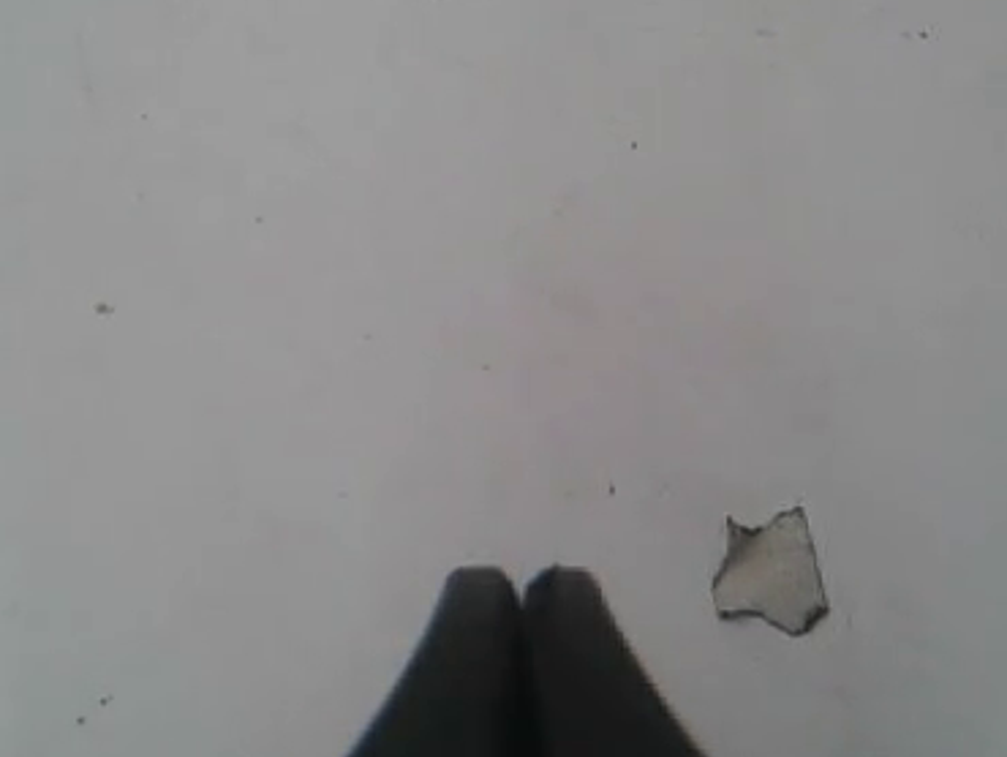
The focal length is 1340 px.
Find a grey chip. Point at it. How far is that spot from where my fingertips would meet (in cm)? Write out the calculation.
Where the fingertips would meet: pixel (524, 669), depth ≈ 12.0 cm
Grey chip: pixel (771, 570), depth ≈ 22.3 cm
Ahead = object depth − fingertip depth = 22.3 − 12.0 = 10.3 cm
Right of the fingertips ≈ 4.3 cm
Down from the fingertips ≈ 1.1 cm
Total distance = √(ahead² + right² + down²) = √(10.3² + 4.3² + 1.1²) = 11.2 cm
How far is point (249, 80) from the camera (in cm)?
24.1
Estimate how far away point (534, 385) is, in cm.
22.8
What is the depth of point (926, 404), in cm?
24.6
